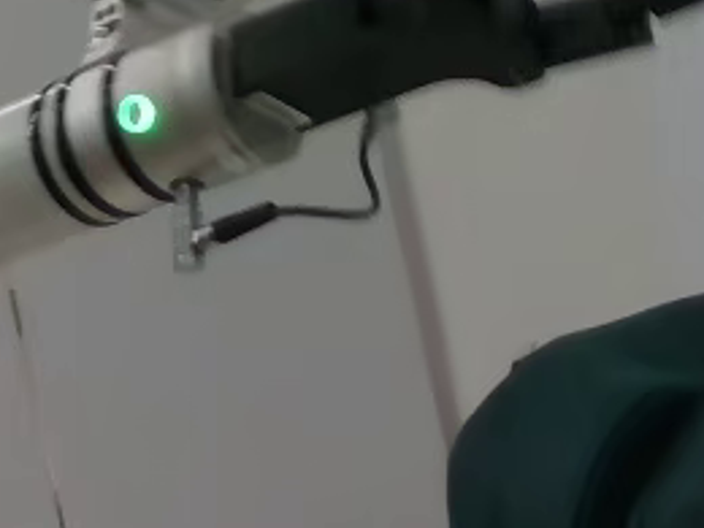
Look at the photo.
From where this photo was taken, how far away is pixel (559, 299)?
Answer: It's 1.3 metres away.
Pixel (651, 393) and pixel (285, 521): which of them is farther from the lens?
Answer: I think pixel (285, 521).
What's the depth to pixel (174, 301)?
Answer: Roughly 1.6 metres.
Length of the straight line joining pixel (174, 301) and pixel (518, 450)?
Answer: The distance is about 1.1 metres.
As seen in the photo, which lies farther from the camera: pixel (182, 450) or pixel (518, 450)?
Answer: Probably pixel (182, 450).
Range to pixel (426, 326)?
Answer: It's 1.6 metres away.
